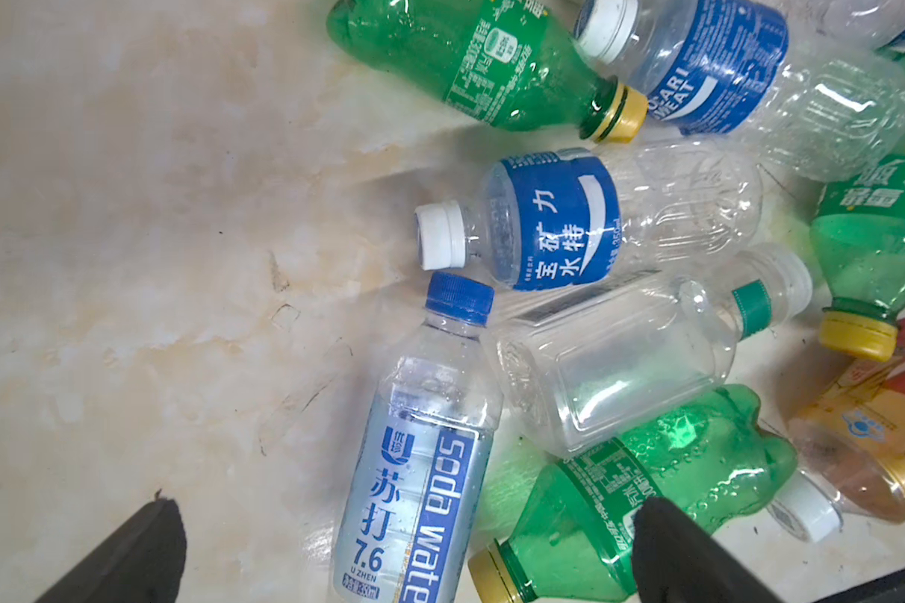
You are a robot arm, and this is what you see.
[request] Cropping away the lower part of the picture bit by bit, which of the green bottle @ (425,17) or the yellow cap @ (853,334) is the last to remain?
A) the yellow cap
B) the green bottle
[reply] B)
[request] If a gradient fades the image to black at its top edge, which of the green bottle @ (425,17) or the yellow cap @ (853,334) would be dimmed more?
A) the green bottle
B) the yellow cap
[reply] A)
[request] Sweeping the green bottle @ (425,17) farther from the yellow cap @ (853,334): fingers go on which side of the green bottle @ (425,17), right or left, in the camera view?
A) left
B) right
[reply] B)
[request] Poking the yellow cap @ (853,334) so it drifts away from the green bottle @ (425,17): right or left side, as the camera sees it?
A) left
B) right
[reply] A)
